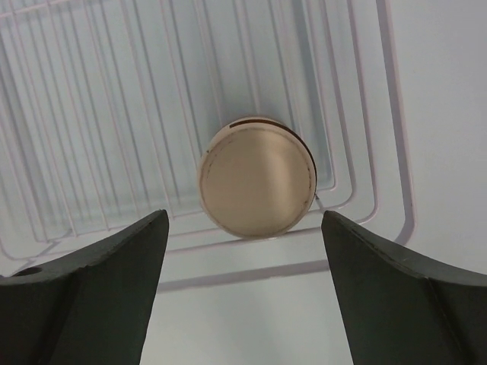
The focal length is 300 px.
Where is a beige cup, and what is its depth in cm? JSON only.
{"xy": [257, 176], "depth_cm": 15.8}
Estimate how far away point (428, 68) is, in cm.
23.3
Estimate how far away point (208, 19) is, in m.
0.246
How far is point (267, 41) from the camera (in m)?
0.244
